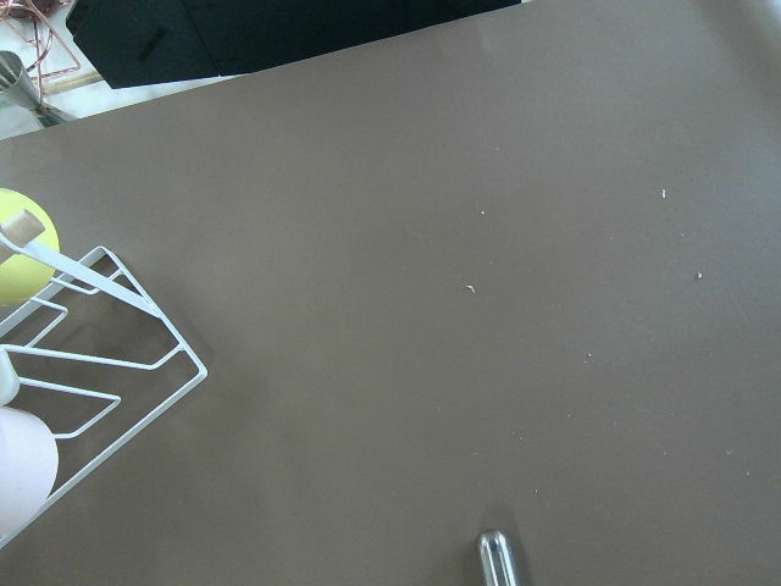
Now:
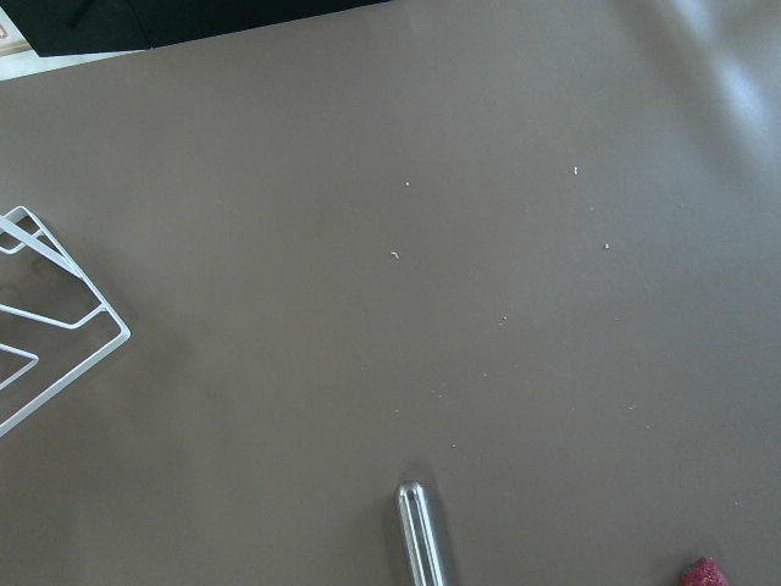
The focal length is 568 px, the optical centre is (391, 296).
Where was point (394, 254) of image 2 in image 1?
[471, 288]
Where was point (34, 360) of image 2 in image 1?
[117, 401]
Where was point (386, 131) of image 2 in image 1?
[459, 157]
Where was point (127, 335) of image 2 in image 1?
[204, 374]
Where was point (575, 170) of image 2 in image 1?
[663, 193]
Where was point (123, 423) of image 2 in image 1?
[203, 463]
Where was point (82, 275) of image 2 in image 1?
[160, 314]
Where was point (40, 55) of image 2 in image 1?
[112, 87]
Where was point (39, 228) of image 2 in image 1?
[118, 268]
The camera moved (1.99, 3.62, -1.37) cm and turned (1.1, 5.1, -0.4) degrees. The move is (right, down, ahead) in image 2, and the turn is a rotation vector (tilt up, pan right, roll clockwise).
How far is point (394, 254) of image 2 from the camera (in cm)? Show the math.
Match in image 1: (471, 288)
Lens distortion: small
Without the rotation = (471, 288) rotated by (-1.1, -5.1, 0.4) degrees = (420, 299)
Disparity in y = 299 - 254 = 45 px
Pixels from centre = 299 - 296 = 3 px
Depth = (focal length * move down - pixels from centre * move ahead) / disparity = (568 * 3.62 - 3 * (-1.37)) / 45 = (2056.16 - (-4.11)) / 45 = 2060.27 / 45 = 45.8 cm
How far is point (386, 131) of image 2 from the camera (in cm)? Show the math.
Match in image 1: (459, 157)
Lens distortion: small
Without the rotation = (459, 157) rotated by (-1.1, -5.1, 0.4) degrees = (409, 170)
Disparity in y = 170 - 131 = 39 px
Pixels from centre = 170 - 296 = -126 px
Depth = (focal length * move down - pixels from centre * move ahead) / disparity = (568 * 3.62 - (-126) * (-1.37)) / 39 = (2056.16 - 172.62) / 39 = 1883.54 / 39 = 48.3 cm
